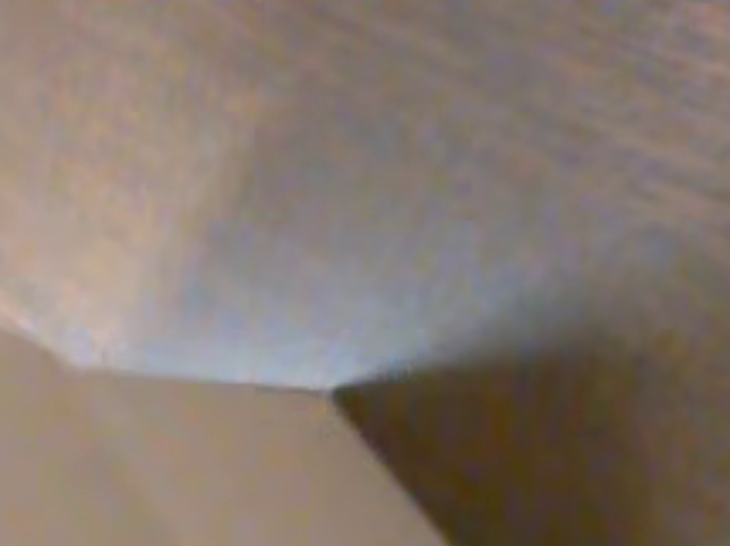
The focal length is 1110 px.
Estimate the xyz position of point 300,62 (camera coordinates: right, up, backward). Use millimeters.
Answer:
(-22, 67, -367)

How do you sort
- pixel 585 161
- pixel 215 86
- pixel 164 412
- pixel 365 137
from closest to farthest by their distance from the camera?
pixel 164 412, pixel 585 161, pixel 365 137, pixel 215 86

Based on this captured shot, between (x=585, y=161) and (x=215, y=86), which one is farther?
(x=215, y=86)

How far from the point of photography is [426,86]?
332mm

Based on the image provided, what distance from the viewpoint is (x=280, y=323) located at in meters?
0.357

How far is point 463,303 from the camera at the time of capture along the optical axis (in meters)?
0.313

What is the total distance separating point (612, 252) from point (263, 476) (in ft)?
0.345

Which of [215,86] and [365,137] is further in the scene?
[215,86]

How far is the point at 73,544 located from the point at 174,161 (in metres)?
0.246

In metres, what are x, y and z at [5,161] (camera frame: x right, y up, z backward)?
(-0.158, 0.049, -0.476)

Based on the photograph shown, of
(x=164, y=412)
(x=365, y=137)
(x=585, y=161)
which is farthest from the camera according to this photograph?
(x=365, y=137)

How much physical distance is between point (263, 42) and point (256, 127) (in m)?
0.029

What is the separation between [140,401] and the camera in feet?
0.796

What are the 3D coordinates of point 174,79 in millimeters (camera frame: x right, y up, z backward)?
(-71, 70, -408)

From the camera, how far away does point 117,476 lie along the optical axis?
202 millimetres

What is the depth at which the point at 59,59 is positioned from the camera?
18.12 inches

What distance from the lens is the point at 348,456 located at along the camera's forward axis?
0.306 meters

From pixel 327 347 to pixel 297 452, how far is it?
66 millimetres

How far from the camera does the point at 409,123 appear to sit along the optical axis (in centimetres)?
33.5

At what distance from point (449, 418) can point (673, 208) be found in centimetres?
8.2

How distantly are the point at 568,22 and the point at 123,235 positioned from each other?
188 mm

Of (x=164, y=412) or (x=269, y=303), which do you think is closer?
(x=164, y=412)

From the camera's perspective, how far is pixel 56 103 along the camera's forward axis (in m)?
0.456
